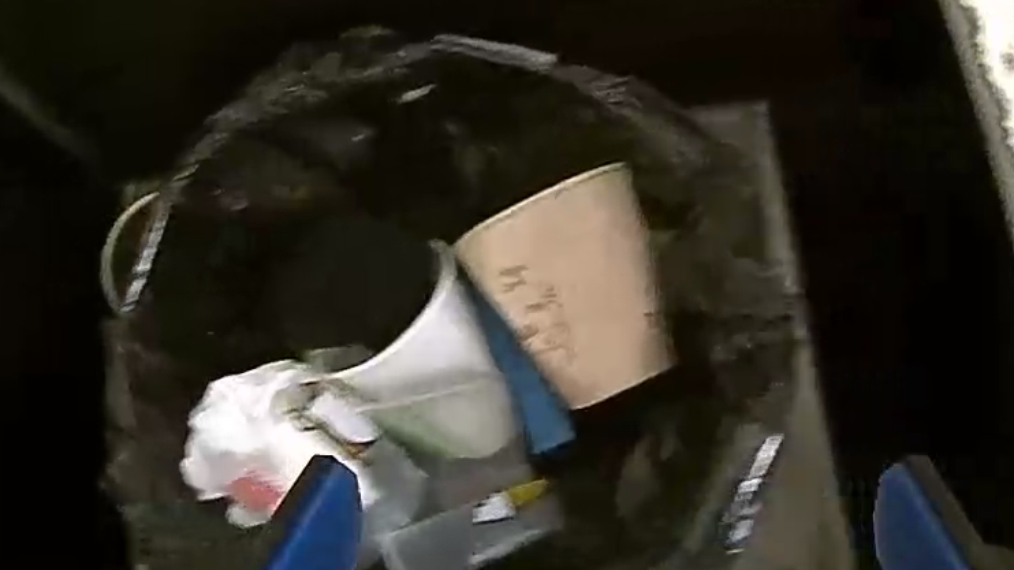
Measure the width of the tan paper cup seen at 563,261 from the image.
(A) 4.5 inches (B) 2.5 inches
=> (B)
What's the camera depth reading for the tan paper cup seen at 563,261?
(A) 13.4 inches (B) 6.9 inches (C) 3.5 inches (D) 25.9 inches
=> (A)
